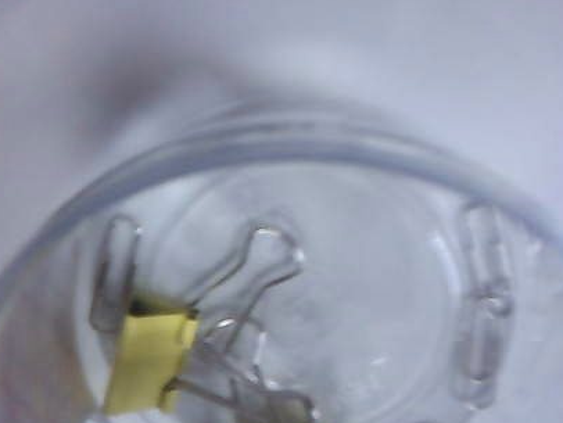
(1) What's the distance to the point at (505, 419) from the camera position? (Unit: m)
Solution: About 0.150 m.
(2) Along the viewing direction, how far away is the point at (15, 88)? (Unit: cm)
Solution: The camera is 13.6 cm from the point at (15, 88).
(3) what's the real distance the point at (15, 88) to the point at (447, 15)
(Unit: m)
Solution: My estimate is 0.090 m.
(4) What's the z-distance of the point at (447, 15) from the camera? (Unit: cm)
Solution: Somewhere near 12.9 cm.
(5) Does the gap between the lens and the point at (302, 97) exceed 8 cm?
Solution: Yes.
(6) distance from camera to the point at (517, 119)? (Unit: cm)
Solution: It's about 13.3 cm away.
